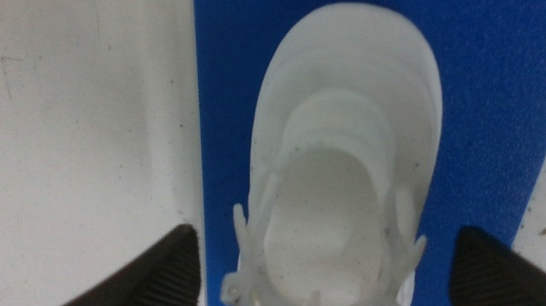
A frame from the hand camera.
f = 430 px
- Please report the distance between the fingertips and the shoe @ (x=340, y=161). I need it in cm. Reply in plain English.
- From the end effector fingertips to the shoe @ (x=340, y=161) it is 3.1 centimeters.
